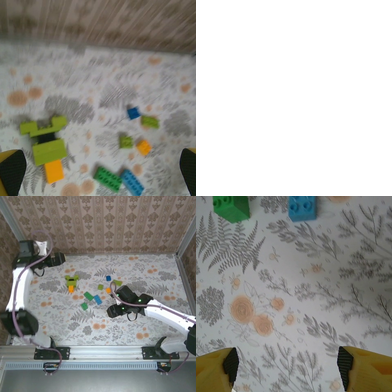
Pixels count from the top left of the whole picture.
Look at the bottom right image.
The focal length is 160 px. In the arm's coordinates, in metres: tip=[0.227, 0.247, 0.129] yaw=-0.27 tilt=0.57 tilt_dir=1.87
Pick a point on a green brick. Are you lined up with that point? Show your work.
Green brick: pixel (231, 206)
Going straight down, the gripper lands at: (316, 324)
Error right in the picture ≈ -0.095 m
Error up in the picture ≈ 0.149 m
Picture right, in the arm's axes = (cos(yaw), sin(yaw)) = (cos(-0.27), sin(-0.27)) = (0.964, -0.267)
Picture up, in the arm's axes = (-sin(yaw), cos(yaw)) = (0.267, 0.964)
Move = error right × picture right + error up × picture up = -0.095 × (0.964, -0.267) + 0.149 × (0.267, 0.964) = (-0.052, 0.169) m
Goal = tip + move = (0.227, 0.247) + (-0.052, 0.169) = (0.175, 0.416) m
Length of the move = √((-0.052)² + 0.169²) = 0.177 m
Lined up (within 0.02 m)? 0.177 ≥ 0.02, so no
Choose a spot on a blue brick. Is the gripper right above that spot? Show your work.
Blue brick: pixel (302, 206)
Going straight down, the gripper lands at: (316, 324)
Error right in the picture ≈ -0.009 m
Error up in the picture ≈ 0.140 m
Picture right, in the arm's axes = (cos(yaw), sin(yaw)) = (cos(-0.27), sin(-0.27)) = (0.964, -0.267)
Picture up, in the arm's axes = (-sin(yaw), cos(yaw)) = (0.267, 0.964)
Move = error right × picture right + error up × picture up = -0.009 × (0.964, -0.267) + 0.140 × (0.267, 0.964) = (0.029, 0.137) m
Goal = tip + move = (0.227, 0.247) + (0.029, 0.137) = (0.256, 0.384) m
Length of the move = √(0.029² + 0.137²) = 0.140 m
Lined up (within 0.02 m)? 0.140 ≥ 0.02, so no
